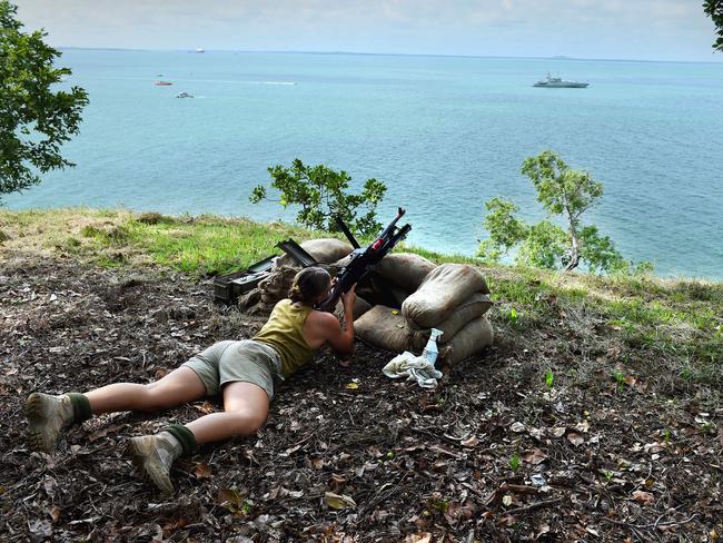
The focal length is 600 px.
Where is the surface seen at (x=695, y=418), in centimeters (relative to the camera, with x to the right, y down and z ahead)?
(289, 127, 515)

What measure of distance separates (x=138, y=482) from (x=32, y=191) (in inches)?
2149

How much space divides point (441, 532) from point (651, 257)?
1386 inches

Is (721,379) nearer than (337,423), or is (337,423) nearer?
(337,423)

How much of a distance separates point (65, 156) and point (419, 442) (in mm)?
67540

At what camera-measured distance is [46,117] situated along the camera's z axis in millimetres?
12711

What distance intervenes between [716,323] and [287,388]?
563 cm

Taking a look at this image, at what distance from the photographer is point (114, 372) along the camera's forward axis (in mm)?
5555

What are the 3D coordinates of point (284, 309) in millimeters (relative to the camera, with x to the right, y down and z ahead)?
(-710, 352, 5473)

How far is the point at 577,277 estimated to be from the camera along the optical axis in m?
10.1

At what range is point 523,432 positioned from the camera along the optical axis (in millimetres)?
4816

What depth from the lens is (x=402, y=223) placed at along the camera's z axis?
35406mm

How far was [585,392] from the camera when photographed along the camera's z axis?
18.1ft

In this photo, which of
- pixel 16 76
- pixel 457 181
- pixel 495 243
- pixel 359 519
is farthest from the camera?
pixel 457 181

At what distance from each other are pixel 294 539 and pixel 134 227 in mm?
9135

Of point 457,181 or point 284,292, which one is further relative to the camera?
point 457,181

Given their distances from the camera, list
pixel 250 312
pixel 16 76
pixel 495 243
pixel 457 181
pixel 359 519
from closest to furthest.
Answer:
1. pixel 359 519
2. pixel 250 312
3. pixel 16 76
4. pixel 495 243
5. pixel 457 181

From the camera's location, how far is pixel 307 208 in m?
16.4

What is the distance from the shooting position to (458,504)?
3.93 meters

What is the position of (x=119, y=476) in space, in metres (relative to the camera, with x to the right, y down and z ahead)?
(-1.63, 1.38, 4.02)

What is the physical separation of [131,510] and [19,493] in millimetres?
785

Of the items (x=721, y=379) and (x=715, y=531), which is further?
(x=721, y=379)

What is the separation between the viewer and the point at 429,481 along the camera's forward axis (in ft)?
13.6
